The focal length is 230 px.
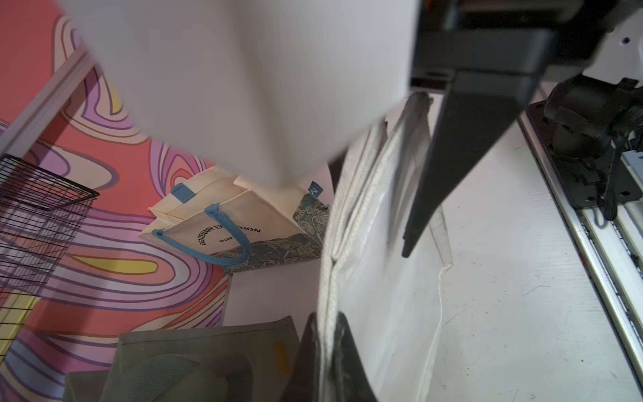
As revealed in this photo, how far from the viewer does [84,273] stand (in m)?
0.432

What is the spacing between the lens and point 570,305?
30.4cm

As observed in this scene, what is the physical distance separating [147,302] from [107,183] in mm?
249

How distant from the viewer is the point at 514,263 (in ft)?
1.146

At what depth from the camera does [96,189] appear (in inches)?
18.29

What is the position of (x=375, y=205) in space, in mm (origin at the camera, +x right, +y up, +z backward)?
(22, -2, -95)

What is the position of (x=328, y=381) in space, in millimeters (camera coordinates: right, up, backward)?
(2, -47, -64)

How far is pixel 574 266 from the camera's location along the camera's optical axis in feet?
1.039

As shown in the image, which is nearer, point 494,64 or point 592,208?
point 494,64

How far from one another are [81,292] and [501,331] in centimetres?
70.5

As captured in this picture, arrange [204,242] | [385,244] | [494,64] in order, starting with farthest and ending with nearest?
[204,242] → [385,244] → [494,64]

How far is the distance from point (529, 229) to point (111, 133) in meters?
0.818

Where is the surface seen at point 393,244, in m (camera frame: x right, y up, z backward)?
(0.040, -0.023, -0.127)

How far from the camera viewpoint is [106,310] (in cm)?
44.8

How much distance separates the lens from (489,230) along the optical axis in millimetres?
382

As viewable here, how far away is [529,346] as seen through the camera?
0.308 metres

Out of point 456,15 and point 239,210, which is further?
point 239,210

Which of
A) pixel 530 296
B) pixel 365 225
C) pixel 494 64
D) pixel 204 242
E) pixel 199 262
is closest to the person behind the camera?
pixel 494 64

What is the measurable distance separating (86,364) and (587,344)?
0.766 m

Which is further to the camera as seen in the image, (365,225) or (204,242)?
(204,242)

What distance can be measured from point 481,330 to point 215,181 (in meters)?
0.542

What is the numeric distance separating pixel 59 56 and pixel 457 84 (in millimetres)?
702

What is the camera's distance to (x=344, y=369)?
65 millimetres
